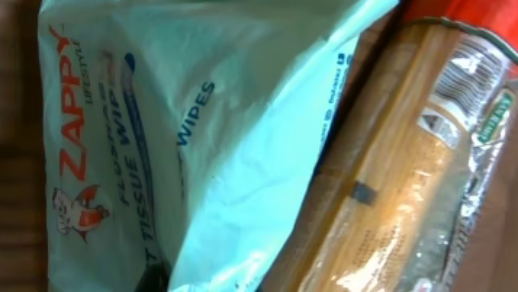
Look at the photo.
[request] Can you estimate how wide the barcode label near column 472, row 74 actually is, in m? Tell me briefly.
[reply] Roughly 0.025 meters.
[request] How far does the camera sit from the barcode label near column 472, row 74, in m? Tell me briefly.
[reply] Roughly 0.223 meters.
